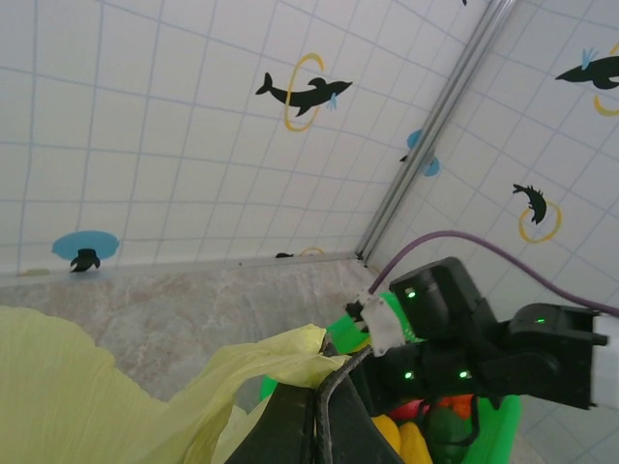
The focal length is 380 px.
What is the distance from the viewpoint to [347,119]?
708 mm

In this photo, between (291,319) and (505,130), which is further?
(505,130)

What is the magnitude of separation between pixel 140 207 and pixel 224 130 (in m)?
0.178

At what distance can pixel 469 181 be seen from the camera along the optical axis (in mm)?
786

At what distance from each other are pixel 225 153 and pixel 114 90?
186 millimetres

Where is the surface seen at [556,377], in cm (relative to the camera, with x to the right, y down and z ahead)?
(18.5, 10.7, 28.0)

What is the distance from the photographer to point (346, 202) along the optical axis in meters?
0.857

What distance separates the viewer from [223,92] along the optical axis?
55.0 centimetres

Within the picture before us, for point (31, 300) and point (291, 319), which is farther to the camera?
point (291, 319)

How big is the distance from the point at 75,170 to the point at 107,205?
70mm

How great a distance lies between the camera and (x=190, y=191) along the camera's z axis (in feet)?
2.036

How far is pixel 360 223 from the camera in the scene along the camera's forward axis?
36.83 inches

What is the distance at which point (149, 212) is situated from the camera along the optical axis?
60.2 centimetres

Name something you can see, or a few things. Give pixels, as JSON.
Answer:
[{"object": "bag", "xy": [106, 386]}]

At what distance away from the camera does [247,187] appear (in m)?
0.678

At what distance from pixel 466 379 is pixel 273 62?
0.487 metres

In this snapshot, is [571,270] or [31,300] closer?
[31,300]

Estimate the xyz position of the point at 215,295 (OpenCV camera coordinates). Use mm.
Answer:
(-157, 103, 638)
